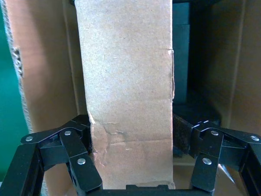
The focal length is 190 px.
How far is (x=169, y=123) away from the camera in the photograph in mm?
128

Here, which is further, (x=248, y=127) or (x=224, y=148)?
(x=248, y=127)

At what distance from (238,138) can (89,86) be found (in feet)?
0.315

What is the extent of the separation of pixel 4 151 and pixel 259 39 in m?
1.251

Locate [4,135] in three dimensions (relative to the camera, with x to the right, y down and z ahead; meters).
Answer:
(-0.693, 0.203, 0.994)

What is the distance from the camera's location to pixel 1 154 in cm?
105.1

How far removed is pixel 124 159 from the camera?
5.24 inches

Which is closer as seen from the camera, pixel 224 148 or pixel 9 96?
pixel 224 148

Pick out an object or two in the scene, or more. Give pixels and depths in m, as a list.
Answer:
- small box (127, 71): 0.120 m

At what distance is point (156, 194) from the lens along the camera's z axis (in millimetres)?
73

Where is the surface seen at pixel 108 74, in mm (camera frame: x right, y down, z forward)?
(-14, -15, 120)

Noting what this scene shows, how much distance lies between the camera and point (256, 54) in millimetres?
268

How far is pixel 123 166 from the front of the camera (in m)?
0.134

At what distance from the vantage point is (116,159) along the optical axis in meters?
0.133

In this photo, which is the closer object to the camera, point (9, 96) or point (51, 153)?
point (51, 153)

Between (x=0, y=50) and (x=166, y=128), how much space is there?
923mm

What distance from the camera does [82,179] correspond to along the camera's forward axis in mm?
80

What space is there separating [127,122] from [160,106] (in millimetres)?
24
